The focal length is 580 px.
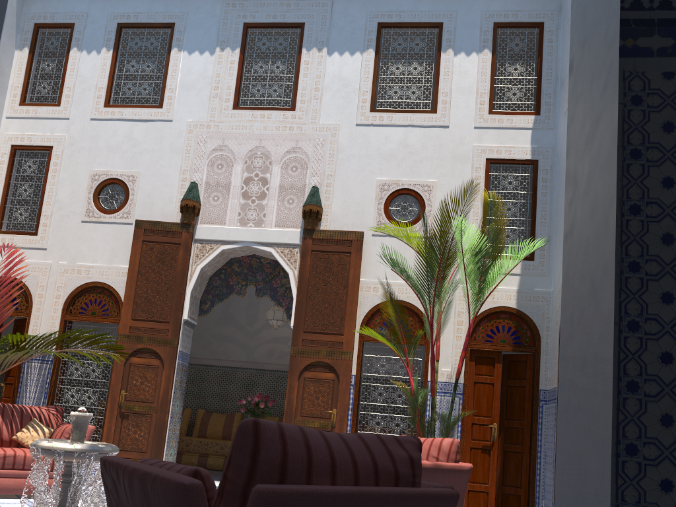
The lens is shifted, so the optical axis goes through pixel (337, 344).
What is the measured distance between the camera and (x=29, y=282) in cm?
577

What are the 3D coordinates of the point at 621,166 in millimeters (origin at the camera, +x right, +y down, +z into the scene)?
(280, -177, 572)

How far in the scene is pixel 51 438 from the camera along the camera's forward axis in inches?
176

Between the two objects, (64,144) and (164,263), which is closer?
(164,263)

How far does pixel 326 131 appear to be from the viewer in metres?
5.65

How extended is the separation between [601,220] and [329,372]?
15.7 feet

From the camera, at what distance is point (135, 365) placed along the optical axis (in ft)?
17.7

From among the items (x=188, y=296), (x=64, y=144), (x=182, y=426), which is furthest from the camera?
(x=182, y=426)

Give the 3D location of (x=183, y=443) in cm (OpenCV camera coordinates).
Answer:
(-186, 119, 698)

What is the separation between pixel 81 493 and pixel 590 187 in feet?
10.0

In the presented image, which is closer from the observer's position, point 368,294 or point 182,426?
point 368,294

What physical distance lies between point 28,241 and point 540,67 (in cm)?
531

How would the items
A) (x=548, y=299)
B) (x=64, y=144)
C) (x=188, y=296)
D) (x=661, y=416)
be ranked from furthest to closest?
(x=64, y=144), (x=188, y=296), (x=548, y=299), (x=661, y=416)

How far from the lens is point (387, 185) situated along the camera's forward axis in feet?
18.0

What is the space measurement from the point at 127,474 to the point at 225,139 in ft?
16.5

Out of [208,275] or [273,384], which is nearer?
[208,275]

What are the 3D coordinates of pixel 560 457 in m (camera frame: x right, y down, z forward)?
(0.20, 0.10, 0.52)

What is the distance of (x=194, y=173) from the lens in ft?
18.8

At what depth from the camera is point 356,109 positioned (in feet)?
18.5

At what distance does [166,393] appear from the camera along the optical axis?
534cm

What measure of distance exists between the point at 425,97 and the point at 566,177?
8.03 m

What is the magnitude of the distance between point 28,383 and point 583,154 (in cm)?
603

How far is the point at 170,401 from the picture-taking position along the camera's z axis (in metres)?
5.36
